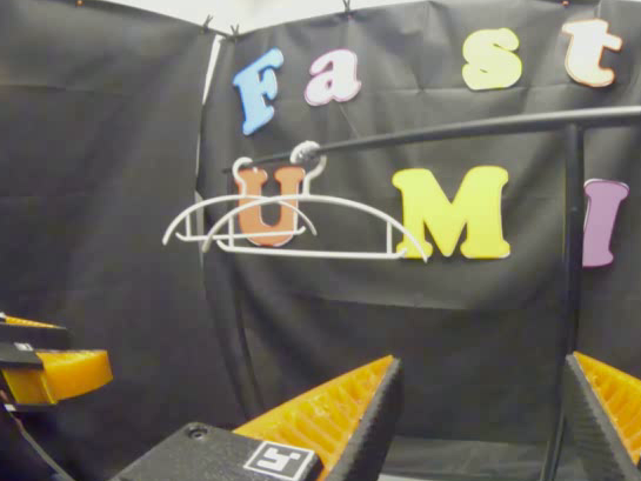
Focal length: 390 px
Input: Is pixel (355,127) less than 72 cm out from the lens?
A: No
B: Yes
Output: A: No
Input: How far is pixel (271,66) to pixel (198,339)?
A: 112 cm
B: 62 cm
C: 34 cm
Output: A: 112 cm
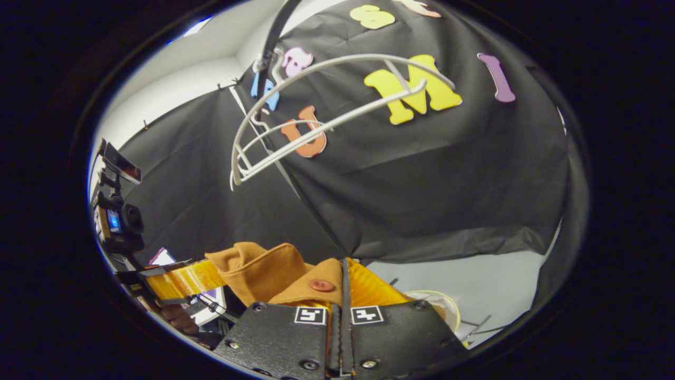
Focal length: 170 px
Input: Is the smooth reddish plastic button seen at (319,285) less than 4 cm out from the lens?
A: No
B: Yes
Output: A: No
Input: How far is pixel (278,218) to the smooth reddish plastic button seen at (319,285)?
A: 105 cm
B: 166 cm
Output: A: 105 cm
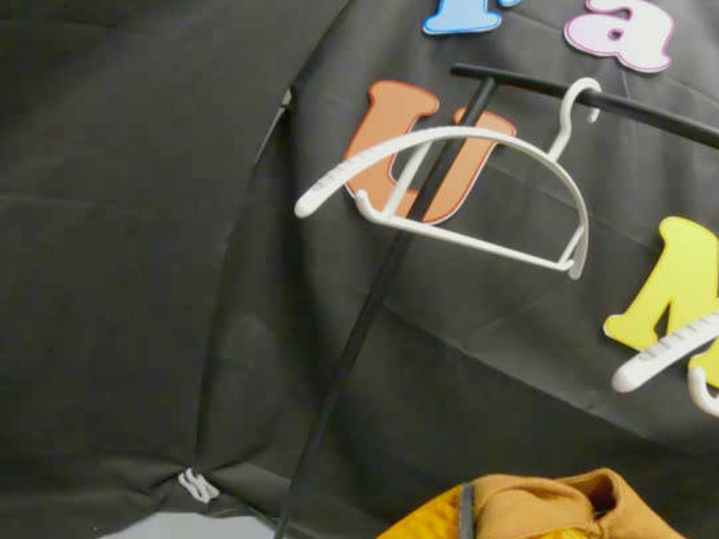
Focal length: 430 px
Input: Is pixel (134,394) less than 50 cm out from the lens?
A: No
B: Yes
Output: A: No
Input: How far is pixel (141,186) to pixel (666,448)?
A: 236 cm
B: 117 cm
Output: B: 117 cm
